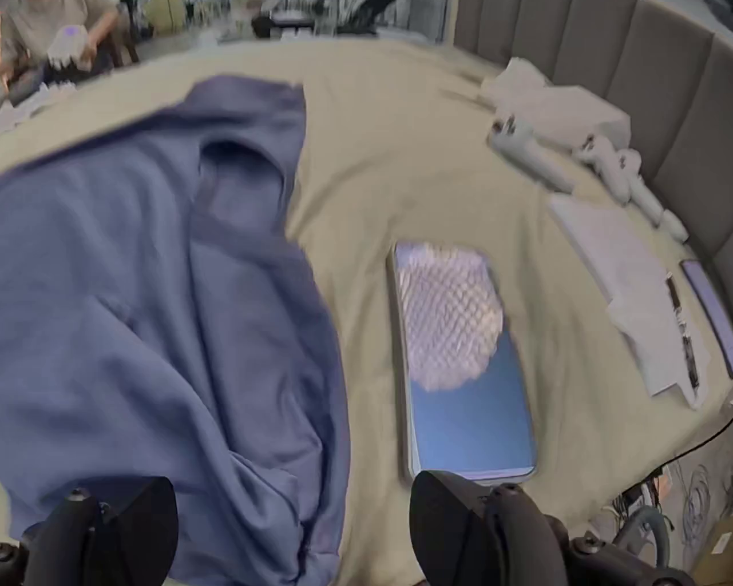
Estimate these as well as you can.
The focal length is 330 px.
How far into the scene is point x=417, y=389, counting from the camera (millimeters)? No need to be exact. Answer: 159 mm
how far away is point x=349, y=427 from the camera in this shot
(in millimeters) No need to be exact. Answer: 143 mm
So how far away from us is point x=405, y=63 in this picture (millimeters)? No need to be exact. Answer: 585 mm
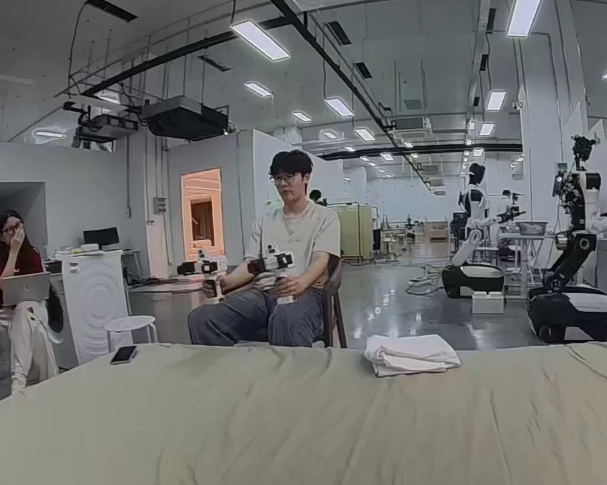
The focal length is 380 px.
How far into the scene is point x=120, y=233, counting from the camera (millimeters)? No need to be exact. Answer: 7875 mm
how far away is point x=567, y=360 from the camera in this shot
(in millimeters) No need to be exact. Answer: 841 mm
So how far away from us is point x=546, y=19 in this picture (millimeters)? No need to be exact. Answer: 4934 mm
